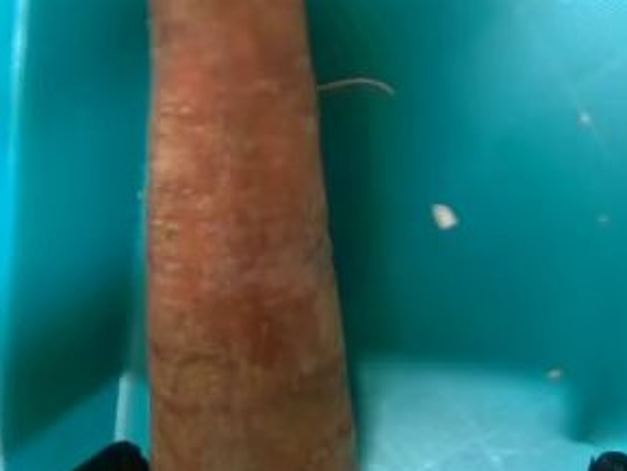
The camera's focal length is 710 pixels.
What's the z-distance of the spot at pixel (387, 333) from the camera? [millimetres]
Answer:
104mm
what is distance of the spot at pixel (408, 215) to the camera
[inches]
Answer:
3.9in
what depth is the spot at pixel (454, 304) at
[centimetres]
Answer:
10.1cm
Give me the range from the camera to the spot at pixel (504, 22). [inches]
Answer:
3.5in
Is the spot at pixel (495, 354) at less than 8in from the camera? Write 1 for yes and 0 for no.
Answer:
1
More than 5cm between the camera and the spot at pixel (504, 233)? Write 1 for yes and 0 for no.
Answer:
1
